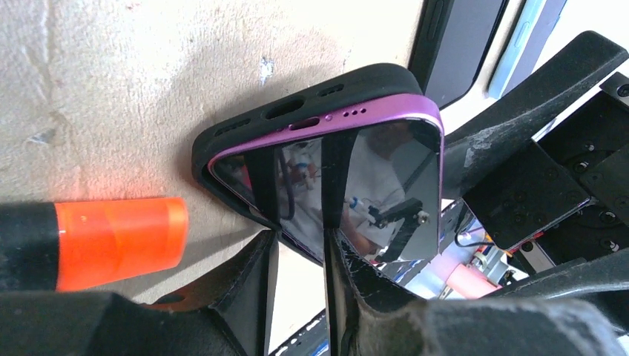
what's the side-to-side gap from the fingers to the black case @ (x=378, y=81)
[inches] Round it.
Right by 1 inch.
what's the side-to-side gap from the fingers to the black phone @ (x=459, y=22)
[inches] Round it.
Right by 3 inches.
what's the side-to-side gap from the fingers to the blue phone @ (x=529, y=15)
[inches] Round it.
Right by 6 inches.
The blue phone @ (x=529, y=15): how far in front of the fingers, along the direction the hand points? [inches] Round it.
6 inches.
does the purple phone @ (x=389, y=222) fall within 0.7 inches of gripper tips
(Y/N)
N.
